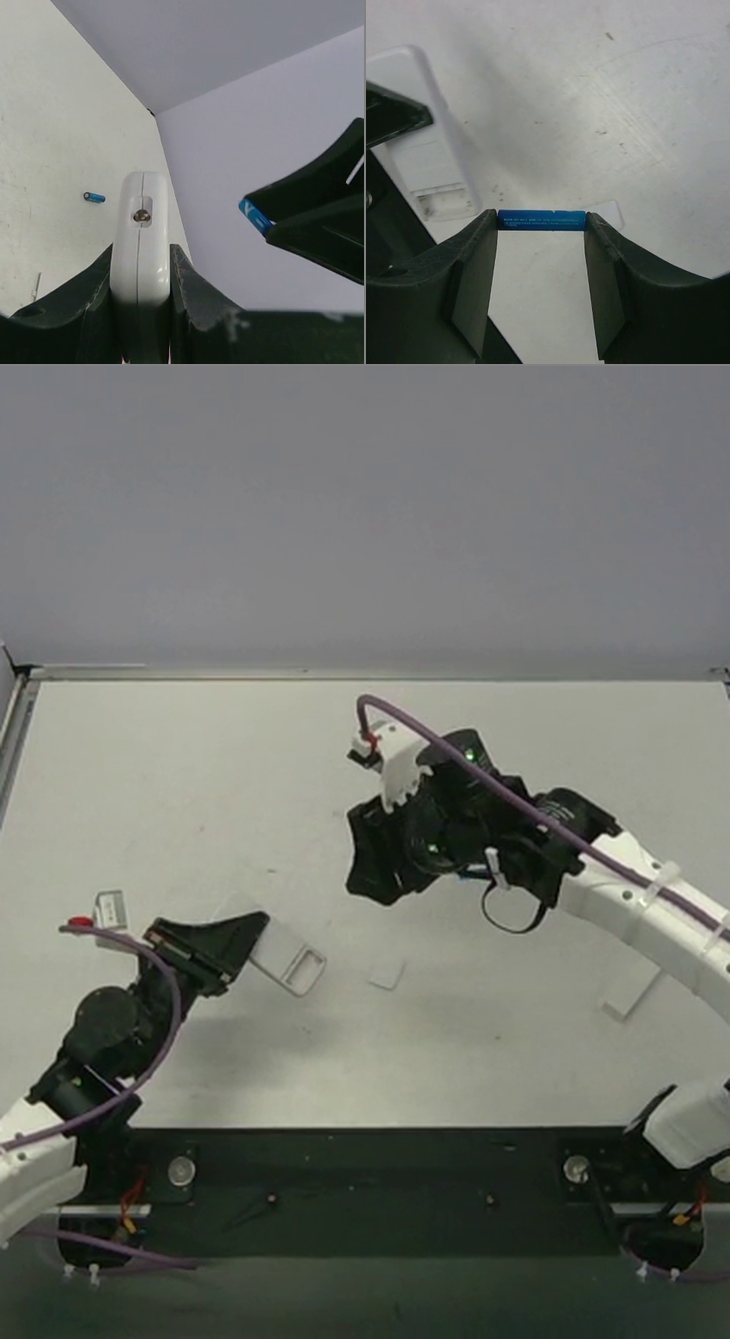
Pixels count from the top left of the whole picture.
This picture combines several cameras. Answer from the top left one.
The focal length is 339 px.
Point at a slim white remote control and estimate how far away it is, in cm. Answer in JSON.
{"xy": [142, 241], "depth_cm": 9.6}
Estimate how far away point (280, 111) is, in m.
0.874
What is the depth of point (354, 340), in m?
0.033
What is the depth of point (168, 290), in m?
0.090
